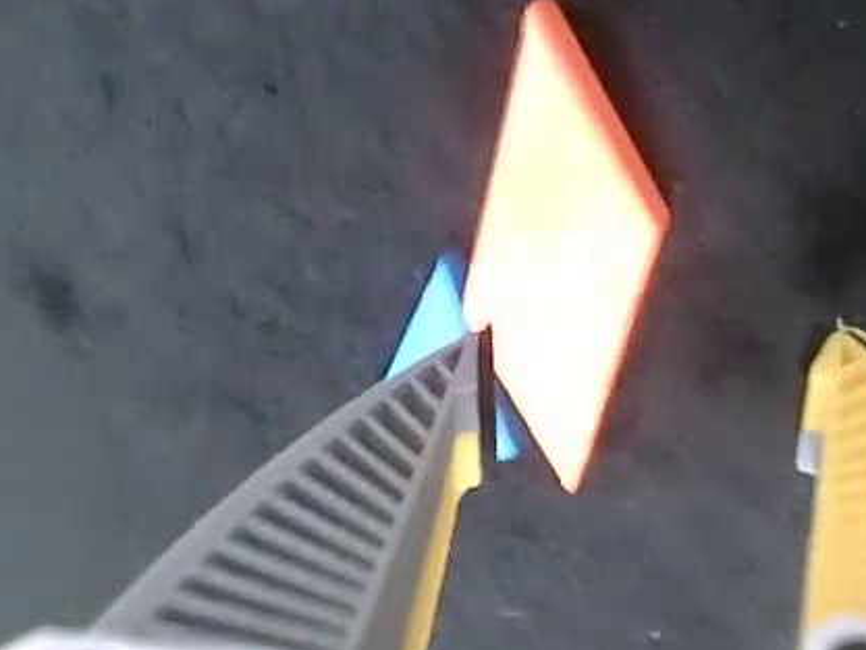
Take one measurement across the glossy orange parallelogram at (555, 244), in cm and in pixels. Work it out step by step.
True size ≈ 2.7 cm
Endpoints: (475, 227), (654, 265)
Size in the image = √((654 - 475)² + (265 - 227)²) = 183 px
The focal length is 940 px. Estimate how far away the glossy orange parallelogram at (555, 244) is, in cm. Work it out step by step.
Distance = focal length · true size / size in the image = 940 · 2.7 / 183 = 13.9 cm
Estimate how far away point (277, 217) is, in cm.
15.4
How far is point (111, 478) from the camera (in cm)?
18.8
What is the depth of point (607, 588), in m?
0.162
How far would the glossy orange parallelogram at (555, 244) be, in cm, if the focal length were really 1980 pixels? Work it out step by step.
Distance = focal length · true size / size in the image = 1980 · 2.7 / 183 = 29.2 cm
